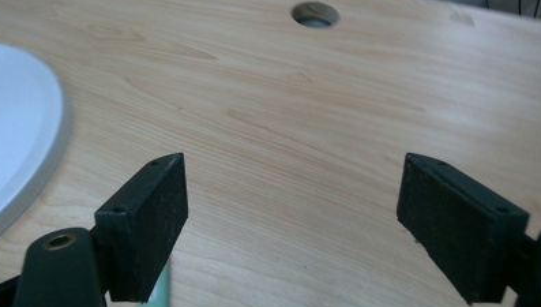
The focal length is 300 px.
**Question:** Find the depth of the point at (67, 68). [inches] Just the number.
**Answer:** 9.4

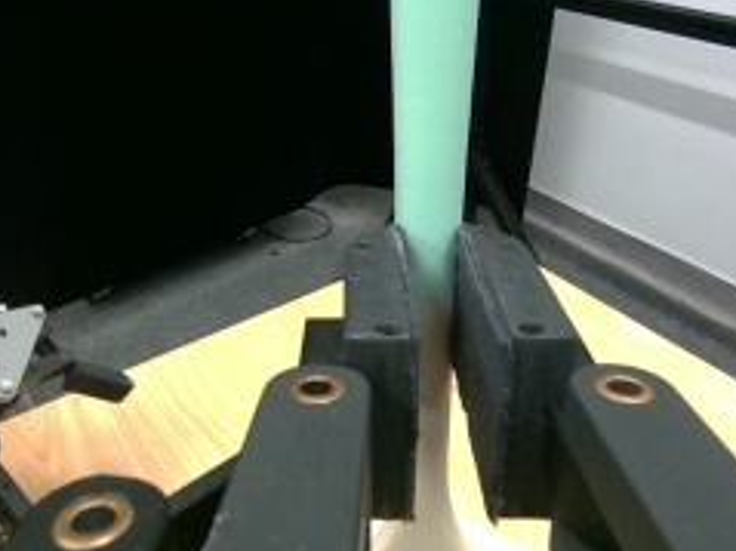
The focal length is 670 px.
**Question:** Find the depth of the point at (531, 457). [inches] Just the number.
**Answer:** 3.1

